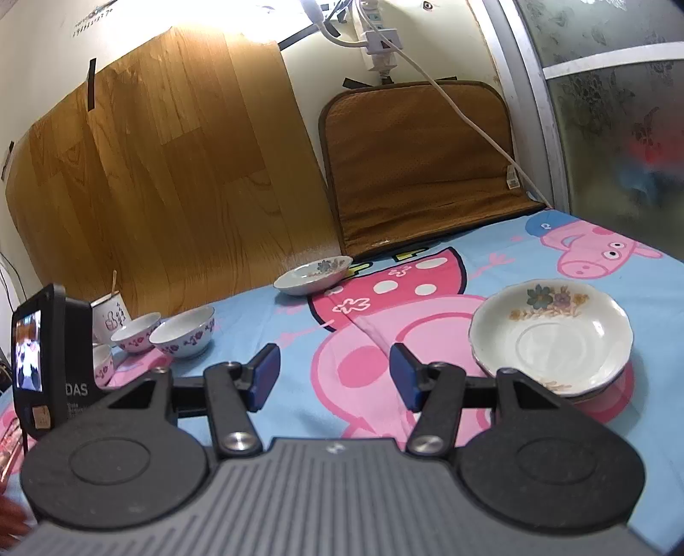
Operator: Can you estimate how far the spot at x=337, y=359 is from the spot at x=129, y=66 (millimeters)?
Robot: 670 mm.
Operator: Between the spot at x=429, y=126 and the spot at x=173, y=112, how far is it (millimeters)?
Robot: 477 mm.
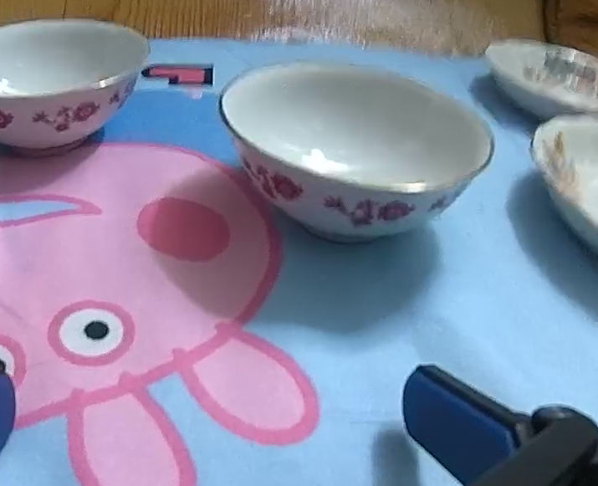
Operator: Can you estimate how far the spot at x=269, y=396 is from the spot at x=293, y=4 (millimeters)?
Robot: 314 mm.
Operator: Between the spot at x=186, y=406 and the spot at x=581, y=223, how far is it (millimeters)?
Robot: 156 mm.
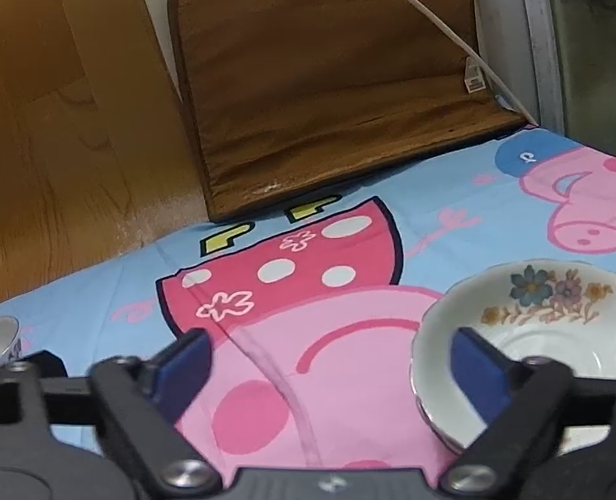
Operator: Can you estimate how far the spot at x=492, y=133 is from the spot at x=236, y=451 (millimeters)?
Robot: 409 mm.
Operator: Between the spot at x=53, y=217 and the spot at x=197, y=445, how far is it (millimeters)?
Robot: 411 mm.
